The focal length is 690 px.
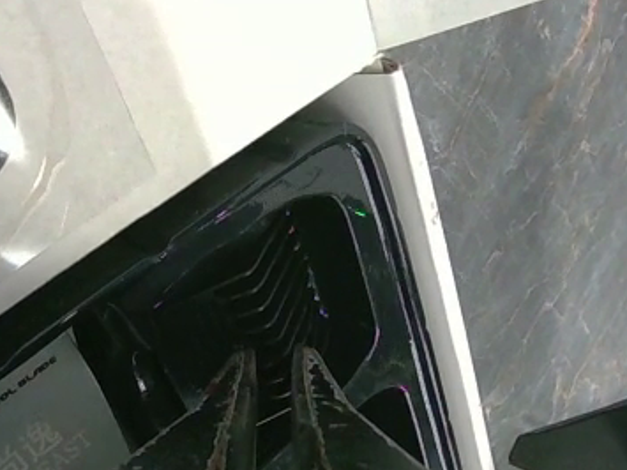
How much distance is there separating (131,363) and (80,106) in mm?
58

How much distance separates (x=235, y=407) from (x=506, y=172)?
221 millimetres

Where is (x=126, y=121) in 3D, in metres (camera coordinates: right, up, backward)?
(-0.028, 0.017, -0.102)

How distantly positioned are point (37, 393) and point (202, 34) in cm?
7.0

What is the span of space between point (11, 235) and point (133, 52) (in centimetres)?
3.1

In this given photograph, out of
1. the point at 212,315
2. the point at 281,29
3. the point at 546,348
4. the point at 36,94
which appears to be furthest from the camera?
the point at 546,348

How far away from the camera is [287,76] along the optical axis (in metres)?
0.124

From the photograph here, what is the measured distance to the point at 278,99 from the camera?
4.86 inches

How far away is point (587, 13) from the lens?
32.3cm

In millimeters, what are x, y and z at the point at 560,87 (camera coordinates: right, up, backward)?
(111, 66, -320)

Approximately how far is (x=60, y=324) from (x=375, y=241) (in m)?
0.076

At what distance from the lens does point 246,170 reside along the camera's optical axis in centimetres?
13.2

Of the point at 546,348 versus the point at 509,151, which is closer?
the point at 509,151

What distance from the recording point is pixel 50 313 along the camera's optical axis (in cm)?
10.7

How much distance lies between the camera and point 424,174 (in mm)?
158

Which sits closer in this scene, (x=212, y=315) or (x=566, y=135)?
(x=212, y=315)

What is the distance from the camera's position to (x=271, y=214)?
0.459 ft

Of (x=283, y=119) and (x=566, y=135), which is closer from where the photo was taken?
(x=283, y=119)

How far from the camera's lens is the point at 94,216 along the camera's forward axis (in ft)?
0.333

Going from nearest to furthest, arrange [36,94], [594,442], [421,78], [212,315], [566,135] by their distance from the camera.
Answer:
[36,94]
[212,315]
[421,78]
[594,442]
[566,135]

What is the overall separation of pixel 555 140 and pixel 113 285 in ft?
0.855

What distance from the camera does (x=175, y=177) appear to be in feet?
0.363

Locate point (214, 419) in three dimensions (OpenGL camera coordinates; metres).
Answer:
(-0.015, -0.027, -0.100)
